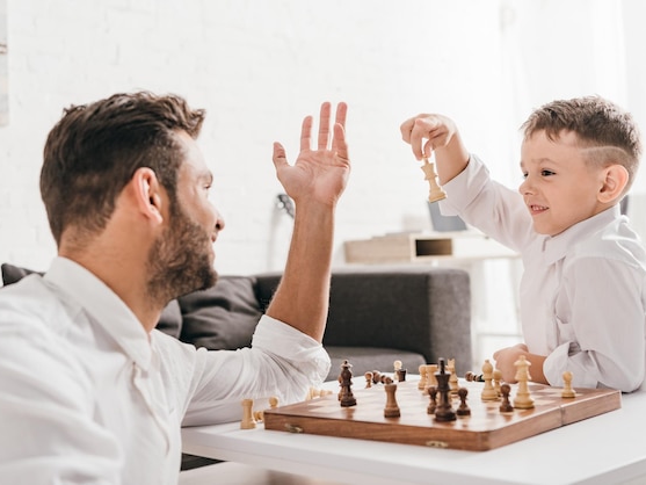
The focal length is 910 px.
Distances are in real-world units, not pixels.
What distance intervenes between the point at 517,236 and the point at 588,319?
46 cm

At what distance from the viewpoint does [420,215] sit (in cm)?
535

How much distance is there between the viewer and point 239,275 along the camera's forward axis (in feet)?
13.5

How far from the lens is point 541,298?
5.90 ft

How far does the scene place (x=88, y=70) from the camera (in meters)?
3.96

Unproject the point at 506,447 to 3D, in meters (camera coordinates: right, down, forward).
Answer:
(0.23, 0.26, 1.15)

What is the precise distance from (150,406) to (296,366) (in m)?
0.47

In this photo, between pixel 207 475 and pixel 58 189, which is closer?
pixel 58 189

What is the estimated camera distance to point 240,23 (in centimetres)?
452

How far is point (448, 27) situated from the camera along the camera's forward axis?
565 centimetres

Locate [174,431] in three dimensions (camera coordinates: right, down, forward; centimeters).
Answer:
(-21, 26, 127)

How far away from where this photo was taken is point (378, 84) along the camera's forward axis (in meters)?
5.19

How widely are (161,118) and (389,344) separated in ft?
8.23

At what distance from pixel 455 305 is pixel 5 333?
9.16 ft

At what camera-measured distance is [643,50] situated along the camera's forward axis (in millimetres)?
5009

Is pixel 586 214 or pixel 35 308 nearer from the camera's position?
pixel 35 308

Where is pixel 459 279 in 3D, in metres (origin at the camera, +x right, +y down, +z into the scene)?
(0.55, 0.15, 3.68)

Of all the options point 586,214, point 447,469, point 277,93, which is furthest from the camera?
point 277,93

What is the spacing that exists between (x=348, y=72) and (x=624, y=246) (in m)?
3.47

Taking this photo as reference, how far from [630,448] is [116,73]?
334 centimetres

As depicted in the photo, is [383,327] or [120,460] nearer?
[120,460]

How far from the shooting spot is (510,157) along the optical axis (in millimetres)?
5860

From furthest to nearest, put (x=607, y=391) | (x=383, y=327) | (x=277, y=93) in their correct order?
(x=277, y=93)
(x=383, y=327)
(x=607, y=391)
